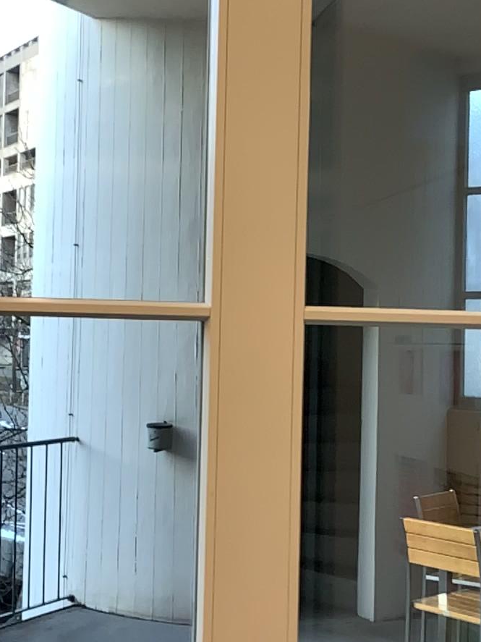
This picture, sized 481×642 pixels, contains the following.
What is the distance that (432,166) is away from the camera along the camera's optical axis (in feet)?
10.5

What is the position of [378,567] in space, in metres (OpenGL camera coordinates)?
(0.45, -0.80, -3.78)

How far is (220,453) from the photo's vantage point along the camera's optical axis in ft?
6.35

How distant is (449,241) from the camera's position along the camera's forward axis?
10.3ft

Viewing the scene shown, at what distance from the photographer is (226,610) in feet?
6.24

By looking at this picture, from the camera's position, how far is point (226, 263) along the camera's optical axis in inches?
76.4

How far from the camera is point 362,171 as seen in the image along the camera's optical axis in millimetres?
3972

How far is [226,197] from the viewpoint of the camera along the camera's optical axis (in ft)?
6.43

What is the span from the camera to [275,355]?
76.4 inches

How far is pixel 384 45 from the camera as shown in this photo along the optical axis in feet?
12.3
